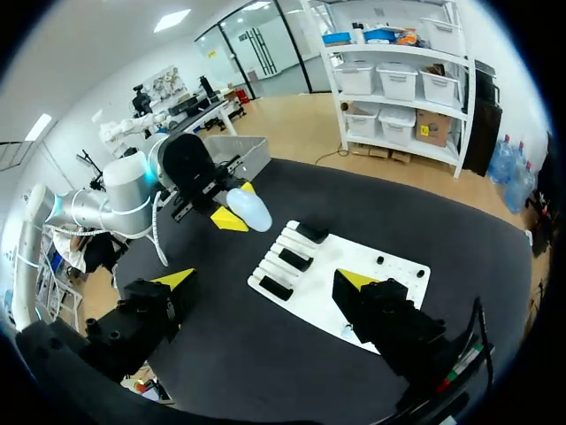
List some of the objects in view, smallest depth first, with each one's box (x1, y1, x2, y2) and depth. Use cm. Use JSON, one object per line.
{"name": "white plastic board", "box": [248, 220, 431, 354], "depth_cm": 26.8}
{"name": "gray plastic bin", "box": [203, 135, 271, 181], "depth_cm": 50.4}
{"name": "white storage bin", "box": [377, 62, 417, 101], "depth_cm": 82.2}
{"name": "white storage bin", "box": [334, 61, 375, 95], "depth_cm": 104.5}
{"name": "white storage bin", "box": [379, 106, 416, 146], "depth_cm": 108.6}
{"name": "cardboard box", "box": [391, 151, 411, 164], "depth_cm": 133.7}
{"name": "white storage bin", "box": [344, 110, 379, 138], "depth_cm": 137.4}
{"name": "cardboard box", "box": [369, 146, 389, 158], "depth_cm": 146.8}
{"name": "cardboard box", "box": [348, 143, 370, 156], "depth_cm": 160.7}

